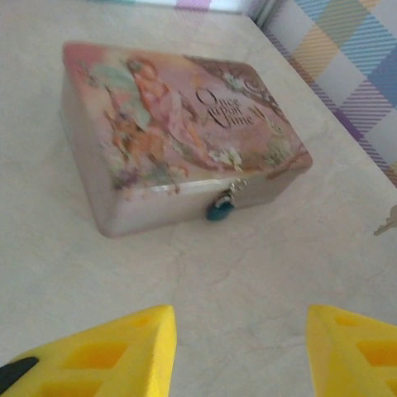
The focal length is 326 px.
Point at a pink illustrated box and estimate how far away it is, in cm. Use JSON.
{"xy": [169, 116], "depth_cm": 31.9}
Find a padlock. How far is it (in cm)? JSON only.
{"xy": [221, 206], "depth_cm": 34.7}
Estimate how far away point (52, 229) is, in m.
0.293
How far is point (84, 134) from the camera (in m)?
0.290
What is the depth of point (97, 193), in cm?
29.2
